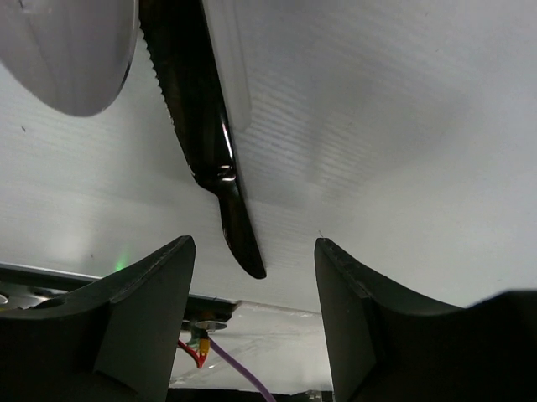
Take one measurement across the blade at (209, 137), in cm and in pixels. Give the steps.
Physical size: about 1.9 cm
Edges: (181, 144), (231, 132)
Size in the image = sqrt((231 - 181)^2 + (144 - 132)^2) = 51 px
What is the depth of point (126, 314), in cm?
8.0
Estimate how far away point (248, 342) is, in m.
0.39
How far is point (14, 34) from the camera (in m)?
0.07
